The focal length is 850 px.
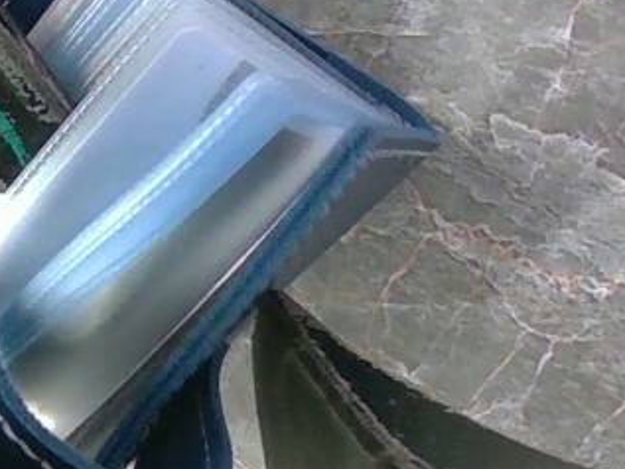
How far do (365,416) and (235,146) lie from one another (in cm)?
4.4

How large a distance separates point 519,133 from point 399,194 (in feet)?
0.080

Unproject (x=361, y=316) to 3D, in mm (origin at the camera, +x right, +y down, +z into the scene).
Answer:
(9, 16, 178)

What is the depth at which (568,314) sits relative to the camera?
16.9 centimetres

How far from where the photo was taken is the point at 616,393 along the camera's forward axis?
16.9 cm

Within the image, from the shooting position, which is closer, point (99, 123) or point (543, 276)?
point (99, 123)

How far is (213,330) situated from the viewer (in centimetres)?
12.4

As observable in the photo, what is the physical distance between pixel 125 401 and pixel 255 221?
3.3cm

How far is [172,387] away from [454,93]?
0.270 feet

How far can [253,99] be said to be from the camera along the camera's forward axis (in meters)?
0.119

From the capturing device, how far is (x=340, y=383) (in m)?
0.103

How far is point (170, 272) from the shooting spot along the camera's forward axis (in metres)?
0.123

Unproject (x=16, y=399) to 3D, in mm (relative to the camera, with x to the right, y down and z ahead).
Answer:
(-37, 21, 103)

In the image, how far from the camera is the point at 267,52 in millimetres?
121

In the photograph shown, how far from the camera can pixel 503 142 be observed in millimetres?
169

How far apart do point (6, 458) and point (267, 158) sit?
0.053m

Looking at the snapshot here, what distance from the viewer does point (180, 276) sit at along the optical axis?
0.403ft

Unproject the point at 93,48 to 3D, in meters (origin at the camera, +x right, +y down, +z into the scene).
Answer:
(-0.033, -0.028, 0.125)

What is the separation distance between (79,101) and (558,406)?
0.345 feet

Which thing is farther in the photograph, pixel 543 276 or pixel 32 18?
pixel 543 276

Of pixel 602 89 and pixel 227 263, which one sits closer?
pixel 227 263
